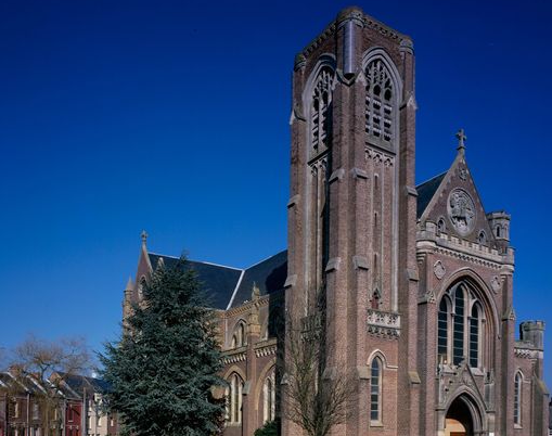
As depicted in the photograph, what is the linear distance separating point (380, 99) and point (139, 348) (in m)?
21.9

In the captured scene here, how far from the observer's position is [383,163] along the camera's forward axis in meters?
39.3

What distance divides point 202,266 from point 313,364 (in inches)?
1374

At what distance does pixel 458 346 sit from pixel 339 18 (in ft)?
67.1

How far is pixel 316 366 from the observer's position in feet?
86.4

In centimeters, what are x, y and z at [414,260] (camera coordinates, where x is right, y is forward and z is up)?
(772, 3795, -239)

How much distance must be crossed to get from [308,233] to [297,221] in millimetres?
977

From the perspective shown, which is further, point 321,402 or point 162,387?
point 162,387

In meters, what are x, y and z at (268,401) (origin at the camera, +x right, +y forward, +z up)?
(-0.50, 44.00, -12.06)

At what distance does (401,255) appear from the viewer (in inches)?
1503

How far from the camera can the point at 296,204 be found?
133ft

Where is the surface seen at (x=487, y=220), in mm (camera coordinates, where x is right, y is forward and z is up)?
(13587, 44126, -189)

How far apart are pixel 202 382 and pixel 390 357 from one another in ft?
43.4

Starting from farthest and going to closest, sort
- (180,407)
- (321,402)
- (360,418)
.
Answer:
1. (180,407)
2. (360,418)
3. (321,402)

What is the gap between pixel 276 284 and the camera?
51050 millimetres

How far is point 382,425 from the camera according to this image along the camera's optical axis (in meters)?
35.0

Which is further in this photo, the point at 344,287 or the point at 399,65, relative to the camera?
the point at 399,65

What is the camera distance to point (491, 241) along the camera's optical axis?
4340 cm

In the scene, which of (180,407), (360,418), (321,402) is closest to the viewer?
(321,402)

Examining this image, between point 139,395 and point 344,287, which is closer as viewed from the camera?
point 344,287

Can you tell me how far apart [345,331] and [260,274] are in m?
23.2

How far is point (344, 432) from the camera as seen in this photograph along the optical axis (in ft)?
109

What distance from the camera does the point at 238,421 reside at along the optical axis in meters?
46.9
